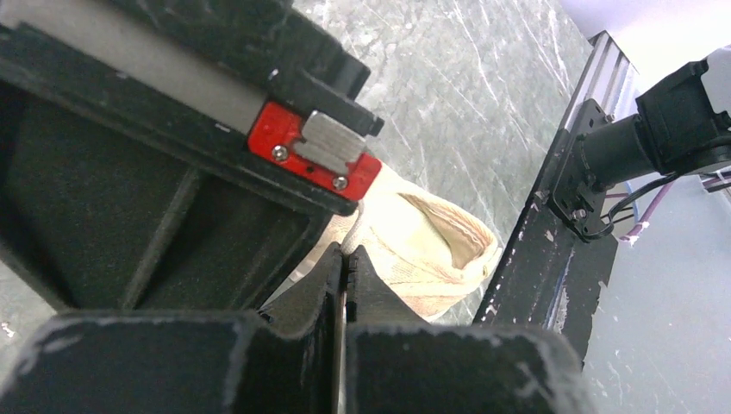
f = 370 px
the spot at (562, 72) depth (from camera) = 465 mm
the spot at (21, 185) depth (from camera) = 72 mm
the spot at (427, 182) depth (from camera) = 296 mm
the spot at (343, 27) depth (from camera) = 299 mm
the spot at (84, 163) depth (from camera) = 72 mm
